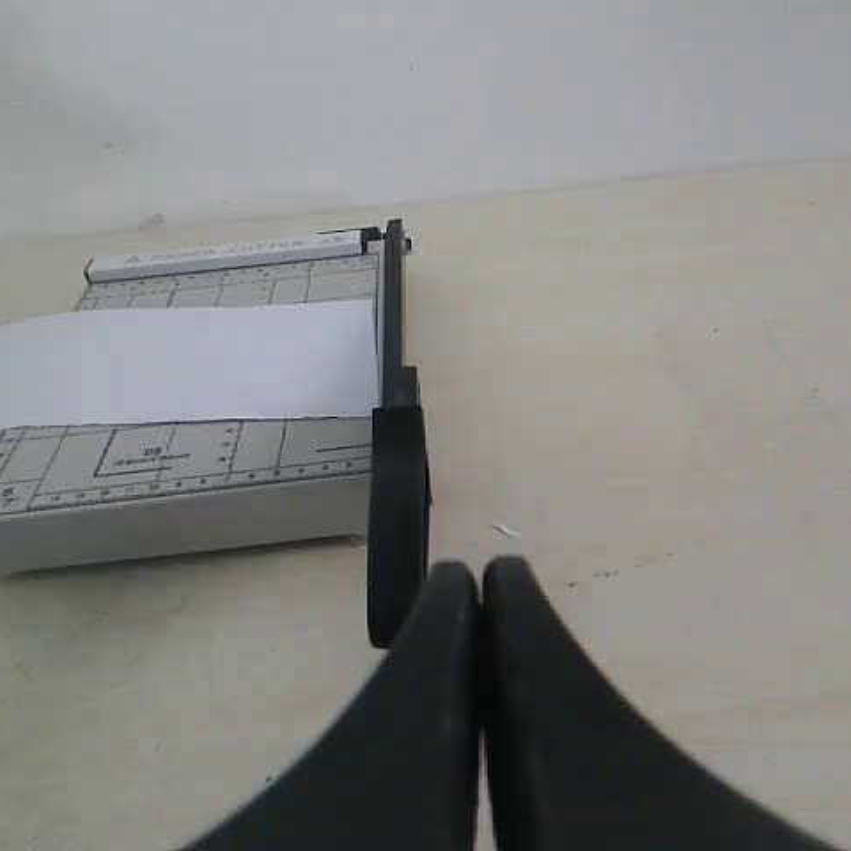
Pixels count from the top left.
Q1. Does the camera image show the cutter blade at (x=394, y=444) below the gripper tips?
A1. no

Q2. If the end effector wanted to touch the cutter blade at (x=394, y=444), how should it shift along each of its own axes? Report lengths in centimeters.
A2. left by 3.0 cm; down by 6.1 cm; forward by 20.0 cm

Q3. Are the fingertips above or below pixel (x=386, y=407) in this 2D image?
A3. below

